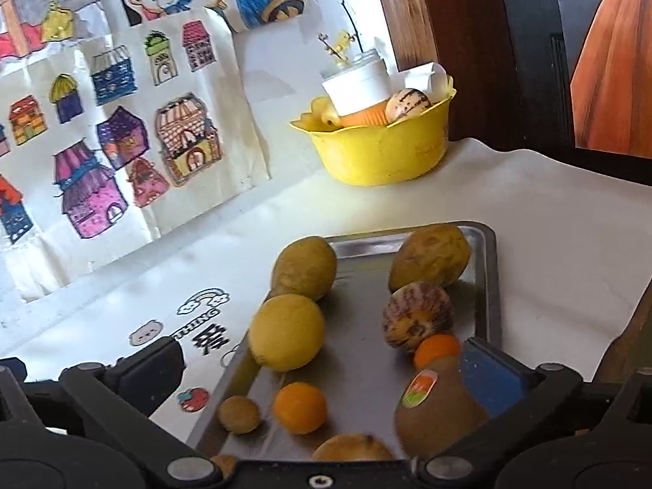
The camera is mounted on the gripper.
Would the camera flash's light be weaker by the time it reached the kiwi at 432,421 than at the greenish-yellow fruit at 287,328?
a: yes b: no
b
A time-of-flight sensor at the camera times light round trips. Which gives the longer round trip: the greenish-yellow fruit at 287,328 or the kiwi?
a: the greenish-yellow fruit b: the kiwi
a
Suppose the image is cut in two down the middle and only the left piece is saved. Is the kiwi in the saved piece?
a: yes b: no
b
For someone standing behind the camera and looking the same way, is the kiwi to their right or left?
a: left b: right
b
